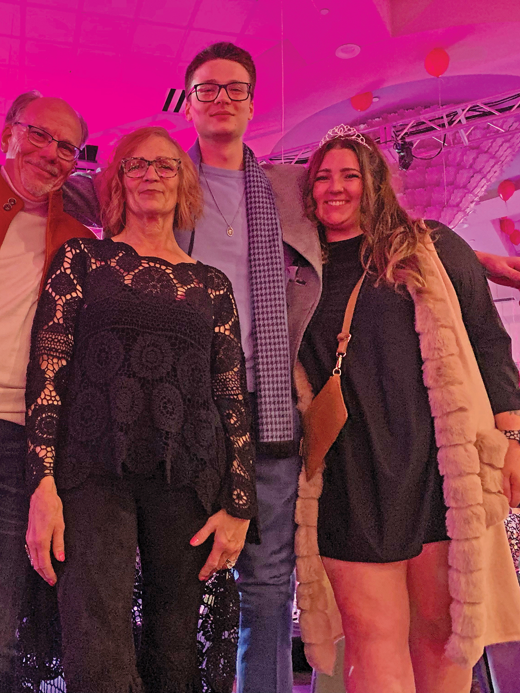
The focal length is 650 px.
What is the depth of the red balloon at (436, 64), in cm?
520.3
